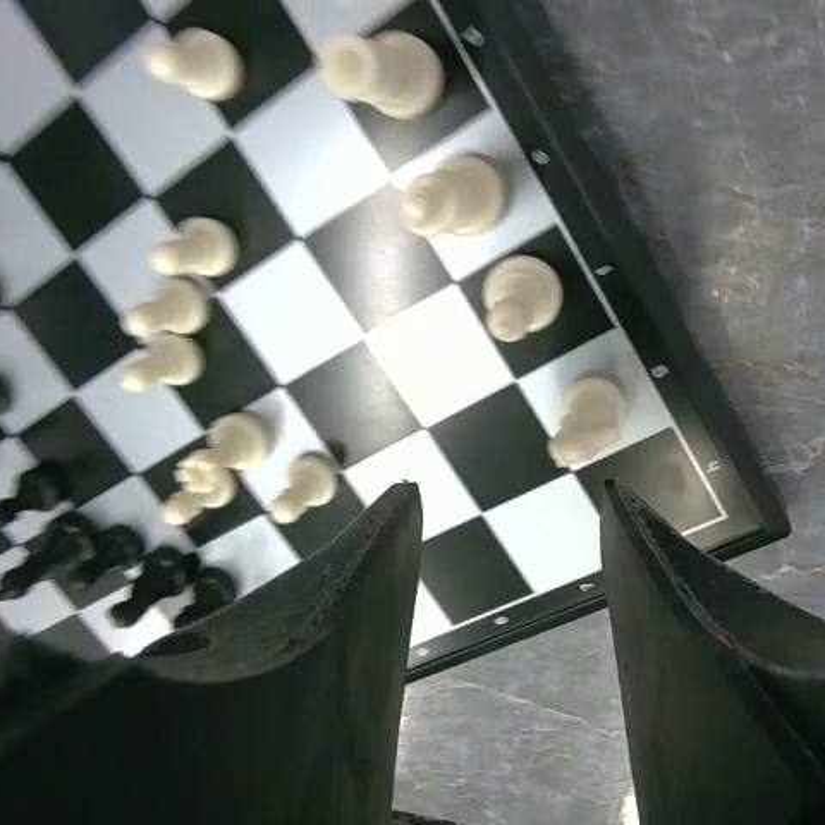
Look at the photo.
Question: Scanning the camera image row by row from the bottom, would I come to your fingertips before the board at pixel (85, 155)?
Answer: yes

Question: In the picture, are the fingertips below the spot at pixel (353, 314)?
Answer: yes

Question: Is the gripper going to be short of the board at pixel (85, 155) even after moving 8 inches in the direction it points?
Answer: no

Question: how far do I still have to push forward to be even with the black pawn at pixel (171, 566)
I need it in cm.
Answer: 4

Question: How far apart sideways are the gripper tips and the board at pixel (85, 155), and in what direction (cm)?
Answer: 12 left

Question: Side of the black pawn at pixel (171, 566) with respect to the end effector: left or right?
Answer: left

